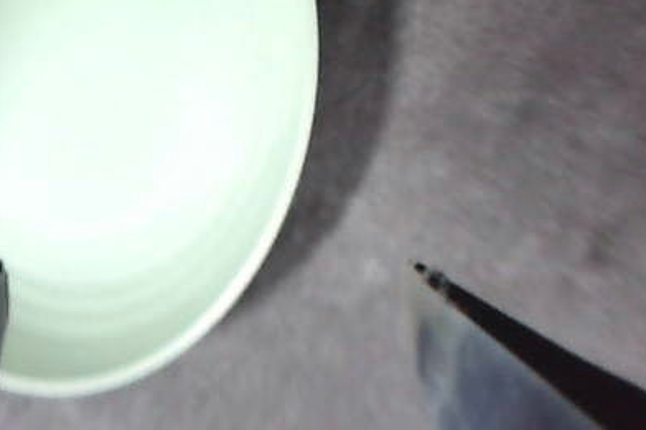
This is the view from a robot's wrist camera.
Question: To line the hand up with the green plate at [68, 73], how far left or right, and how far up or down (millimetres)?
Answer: Translate 51 mm left and 1 mm up.

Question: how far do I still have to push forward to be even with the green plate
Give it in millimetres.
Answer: 130 mm along the approach axis.

